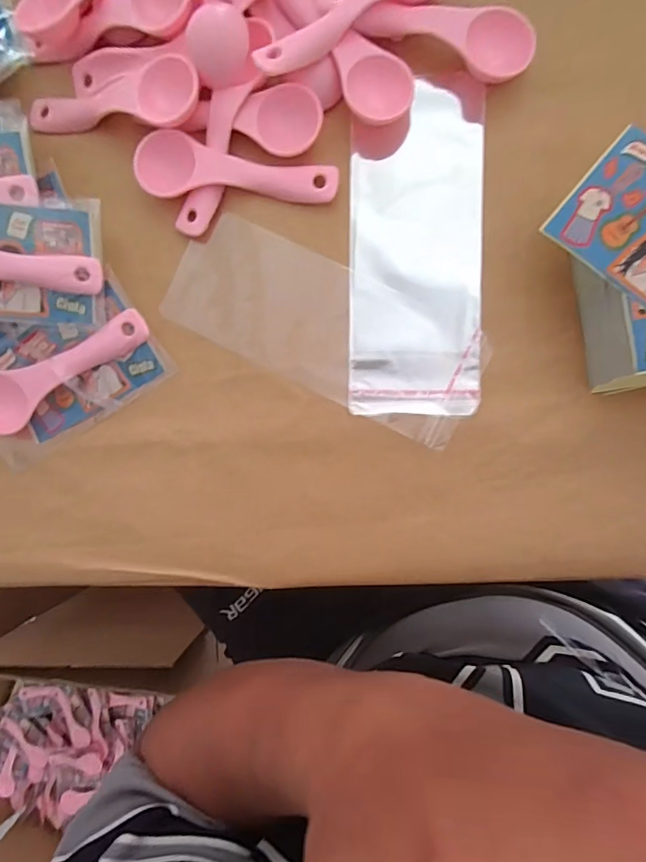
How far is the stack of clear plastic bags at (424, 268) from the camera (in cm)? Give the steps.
Edge pixels: (417, 79), (415, 414)
Real size across the view ≈ 18.5 cm
Size in pixels = √((417 − 415)² + (414 − 79)²) = 335 px
Focal length ≈ 460 px
Depth = focal length × real size / size in pixels = 460 × 18.5 / 335 = 25.4 cm
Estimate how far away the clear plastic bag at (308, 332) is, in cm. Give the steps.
Edge pixels: (172, 277), (457, 419)
Real size across the view ≈ 17.6 cm
Size in pixels = √((457 − 172)² + (419 − 277)²) = 318 px
Depth = focal length × real size / size in pixels = 460 × 17.6 / 318 = 25.5 cm
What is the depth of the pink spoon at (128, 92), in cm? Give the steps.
Edge pixels: (32, 104), (199, 94)
Real size across the view ≈ 9.4 cm
Size in pixels = √((199 − 32)² + (104 − 94)²) = 167 px
Depth = focal length × real size / size in pixels = 460 × 9.4 / 167 = 25.9 cm
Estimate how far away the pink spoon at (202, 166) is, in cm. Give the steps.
Edge pixels: (132, 163), (338, 172)
Real size across the view ≈ 11.4 cm
Size in pixels = √((338 − 132)² + (172 − 163)²) = 206 px
Depth = focal length × real size / size in pixels = 460 × 11.4 / 206 = 25.5 cm
